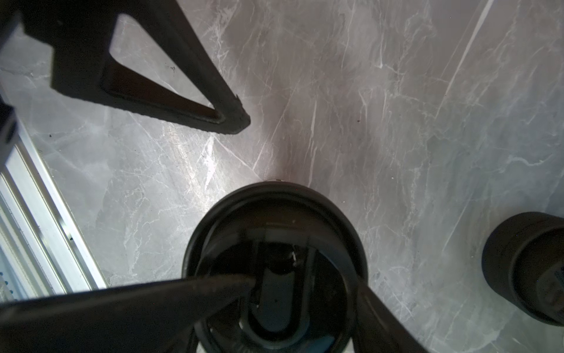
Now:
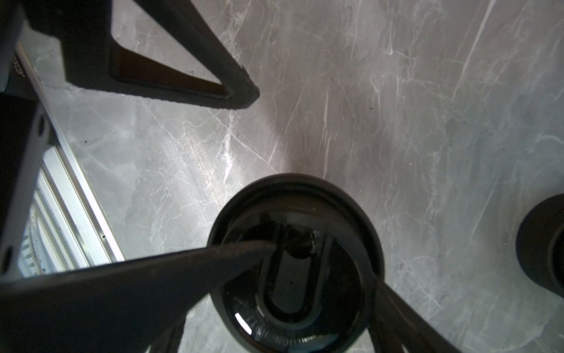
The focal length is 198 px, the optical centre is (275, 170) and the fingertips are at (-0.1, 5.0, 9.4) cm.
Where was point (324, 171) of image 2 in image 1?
[309, 180]
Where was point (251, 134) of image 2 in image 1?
[236, 139]
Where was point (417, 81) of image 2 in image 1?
[404, 96]
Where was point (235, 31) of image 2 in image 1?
[222, 28]
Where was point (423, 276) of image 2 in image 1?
[397, 285]
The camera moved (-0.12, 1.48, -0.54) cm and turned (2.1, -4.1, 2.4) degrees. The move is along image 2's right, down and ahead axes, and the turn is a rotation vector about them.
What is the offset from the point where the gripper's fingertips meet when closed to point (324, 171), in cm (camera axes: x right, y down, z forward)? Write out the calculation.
In image 1: (309, 180)
Lens distortion: small
With the camera's turn undone = (309, 180) rotated by (-2.1, 4.1, -2.4) degrees = (324, 186)
Shift in y = 186 - 171 = 15 px
Pixels from centre = 186 - 170 = 16 px
Depth = (focal length × move down - pixels from centre × move ahead) / shift = (198 × 1.48 - 16 × (-0.54)) / 15 = (293.04 - (-8.64)) / 15 = 301.68 / 15 = 20.1 cm
Right of the camera = (x - centre x) × depth / focal length = (324 - 275) × 20.1 / 198 = 5.0 cm
Down from the camera = (y - centre y) × depth / focal length = (171 - 170) × 20.1 / 198 = 0.1 cm
Offset = (right, down, depth) - fingertips = (5.0, 0.1, 20.1) - (-0.1, 5.0, 9.4) = (5.1, -4.9, 10.7) cm
Is that point where the fingertips would close? no
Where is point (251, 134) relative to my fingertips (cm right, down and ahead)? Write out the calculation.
In image 1: (236, 139)
Lens distortion: small
With the camera's turn undone = (236, 139) rotated by (-2.1, 4.1, -2.4) degrees = (250, 148)
Shift in y = 148 - 134 = 14 px
Pixels from centre = 148 - 170 = -22 px
Depth = (focal length × move down - pixels from centre × move ahead) / shift = (198 × 1.48 - (-22) × (-0.54)) / 14 = (293.04 - 11.88) / 14 = 281.16 / 14 = 20.1 cm
Right of the camera ≈ -2.4 cm
Down from the camera ≈ -3.4 cm
Offset = (right, down, depth) - fingertips = (-2.4, -3.4, 20.1) - (-0.1, 5.0, 9.4) = (-2.3, -8.4, 10.7) cm
Is that point where the fingertips would close? no
